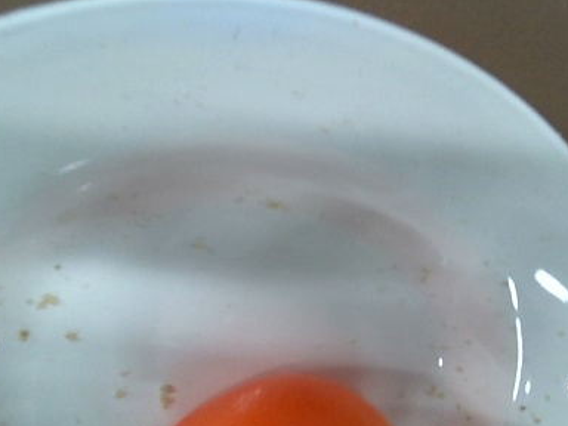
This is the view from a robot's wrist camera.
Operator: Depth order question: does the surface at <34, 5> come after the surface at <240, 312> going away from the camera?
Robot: No
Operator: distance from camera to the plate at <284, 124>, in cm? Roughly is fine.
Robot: About 13 cm
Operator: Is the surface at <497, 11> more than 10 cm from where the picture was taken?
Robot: Yes
